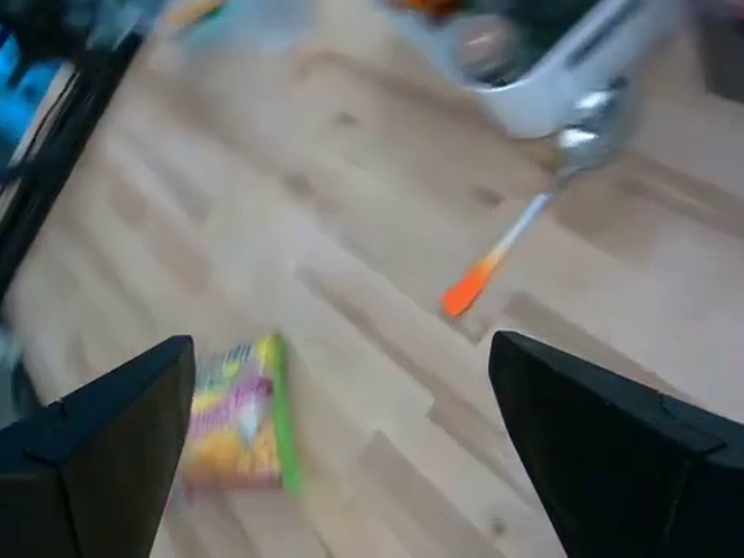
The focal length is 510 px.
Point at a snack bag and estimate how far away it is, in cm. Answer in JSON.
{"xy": [237, 456], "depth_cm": 34.7}
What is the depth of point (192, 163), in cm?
52.8
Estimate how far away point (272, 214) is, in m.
0.448
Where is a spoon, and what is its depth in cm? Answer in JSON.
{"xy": [592, 137], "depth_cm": 29.1}
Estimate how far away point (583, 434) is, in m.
0.083
